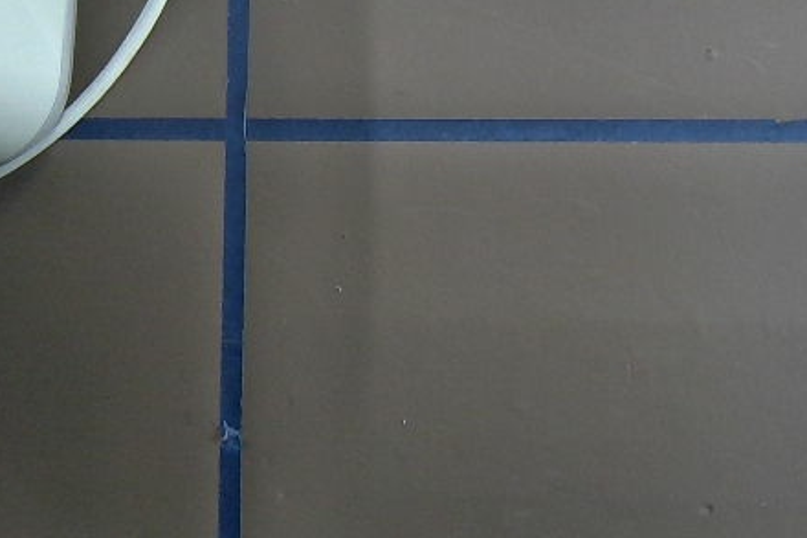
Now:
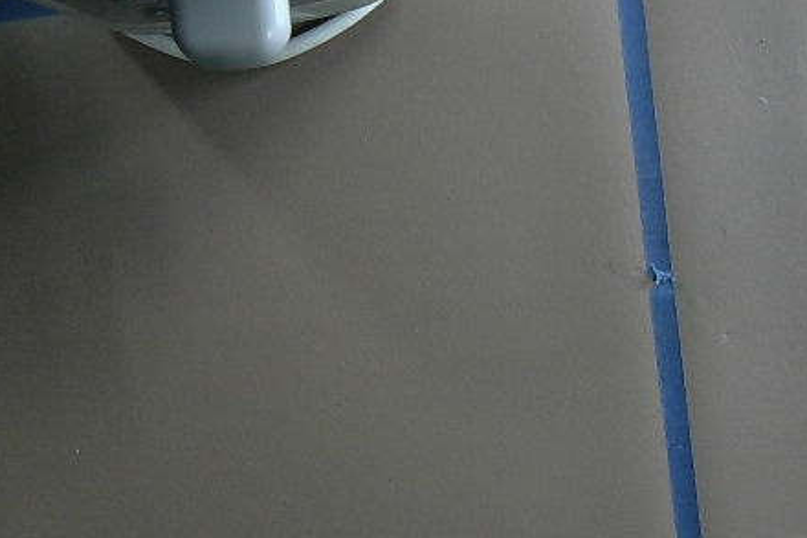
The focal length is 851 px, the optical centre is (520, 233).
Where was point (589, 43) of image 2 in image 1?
[196, 219]
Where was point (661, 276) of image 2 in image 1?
[230, 432]
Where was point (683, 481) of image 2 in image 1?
out of view
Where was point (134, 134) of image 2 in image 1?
out of view
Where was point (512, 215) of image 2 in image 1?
[111, 360]
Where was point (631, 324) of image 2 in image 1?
[200, 472]
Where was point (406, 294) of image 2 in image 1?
[13, 415]
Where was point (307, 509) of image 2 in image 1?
out of view
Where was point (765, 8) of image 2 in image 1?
[350, 208]
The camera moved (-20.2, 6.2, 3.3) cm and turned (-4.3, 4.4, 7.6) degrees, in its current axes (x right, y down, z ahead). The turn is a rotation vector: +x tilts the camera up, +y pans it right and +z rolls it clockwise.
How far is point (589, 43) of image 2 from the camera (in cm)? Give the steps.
Same point in image 1: (196, 219)
Lens distortion: small
Without the rotation = (196, 219) rotated by (4.3, -4.4, -7.6) degrees = (115, 203)
Disparity in x = 115 - 589 = -474 px
Pixels from centre = 115 - 520 = -405 px
Depth = (focal length · move right - pixels from centre · move ahead) / disparity = (851 · (-20.2) - (-405) · 3.3) / (-474) = (-17190.2 - (-1336.5)) / (-474) = -15853.7 / (-474) = 33.4 cm
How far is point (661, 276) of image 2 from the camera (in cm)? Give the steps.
Same point in image 1: (230, 432)
Lens distortion: small
Without the rotation = (230, 432) rotated by (4.3, -4.4, -7.6) degrees = (186, 412)
Disparity in x = 186 - 661 = -475 px
Pixels from centre = 186 - 520 = -334 px
Depth = (focal length · move right - pixels from centre · move ahead) / disparity = (851 · (-20.2) - (-334) · 3.3) / (-475) = (-17190.2 - (-1102.2)) / (-475) = -16088 / (-475) = 33.9 cm
